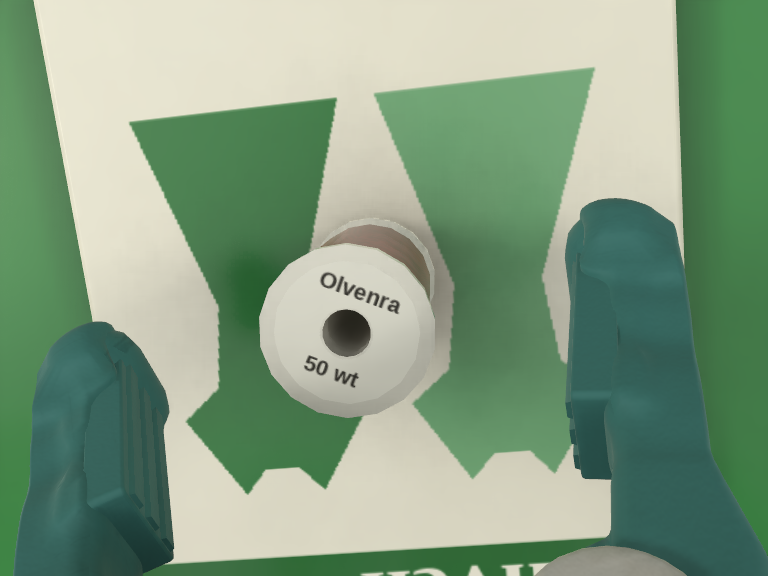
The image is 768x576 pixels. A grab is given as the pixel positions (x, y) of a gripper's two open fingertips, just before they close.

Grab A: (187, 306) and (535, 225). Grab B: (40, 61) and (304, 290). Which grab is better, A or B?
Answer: A

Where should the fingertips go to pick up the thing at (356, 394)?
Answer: [[248, 240], [477, 351]]

